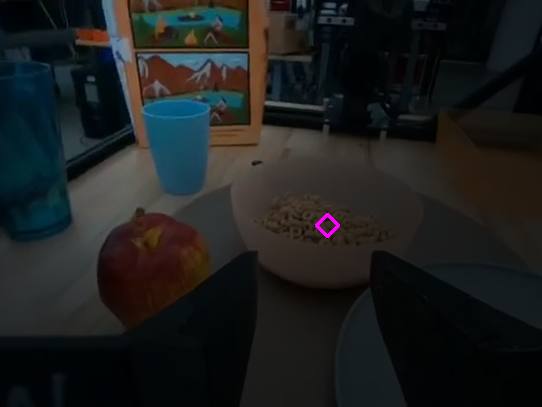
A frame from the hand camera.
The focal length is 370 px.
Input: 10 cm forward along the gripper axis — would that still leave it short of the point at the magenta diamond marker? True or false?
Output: True
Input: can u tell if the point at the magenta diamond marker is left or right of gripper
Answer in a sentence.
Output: Relative to the gripper, the point at the magenta diamond marker is on the right.
